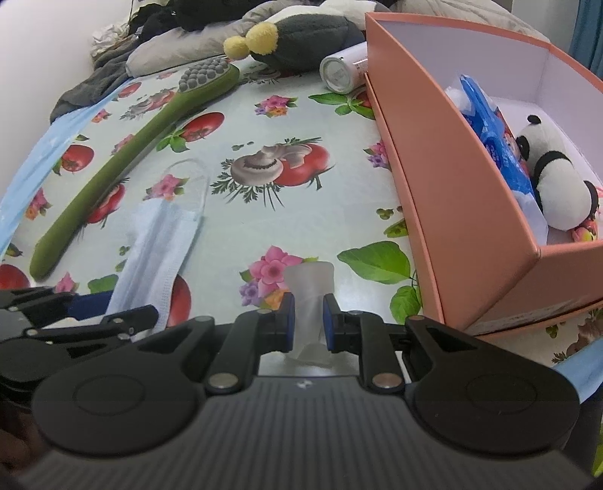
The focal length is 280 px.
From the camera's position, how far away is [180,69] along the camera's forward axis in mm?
509

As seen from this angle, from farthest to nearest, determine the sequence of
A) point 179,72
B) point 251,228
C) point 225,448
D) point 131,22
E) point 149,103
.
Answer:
point 131,22 > point 179,72 > point 149,103 > point 251,228 > point 225,448

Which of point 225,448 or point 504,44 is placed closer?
point 225,448

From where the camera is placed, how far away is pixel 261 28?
306 mm

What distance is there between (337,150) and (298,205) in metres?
0.085

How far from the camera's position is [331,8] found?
36.4 cm

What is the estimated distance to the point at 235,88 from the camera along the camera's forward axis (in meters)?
0.412

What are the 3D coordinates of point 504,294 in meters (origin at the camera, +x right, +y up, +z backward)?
(0.071, -0.022, -0.080)

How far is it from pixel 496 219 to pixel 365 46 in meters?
0.371

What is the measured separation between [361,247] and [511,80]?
373 millimetres

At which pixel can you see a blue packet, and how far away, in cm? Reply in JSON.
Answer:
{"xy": [486, 124], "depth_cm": 14.5}

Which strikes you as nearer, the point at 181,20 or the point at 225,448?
the point at 225,448

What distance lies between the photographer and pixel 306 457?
0.036 meters

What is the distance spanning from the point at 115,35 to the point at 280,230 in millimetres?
1948

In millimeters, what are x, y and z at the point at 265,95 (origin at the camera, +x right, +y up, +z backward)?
(-61, 203, -375)

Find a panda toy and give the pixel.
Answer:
(557,188)

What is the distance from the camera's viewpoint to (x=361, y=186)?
0.249 metres

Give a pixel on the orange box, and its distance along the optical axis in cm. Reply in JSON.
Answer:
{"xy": [445, 181], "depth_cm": 13.0}

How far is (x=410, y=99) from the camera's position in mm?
167

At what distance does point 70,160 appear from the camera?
1.110 ft
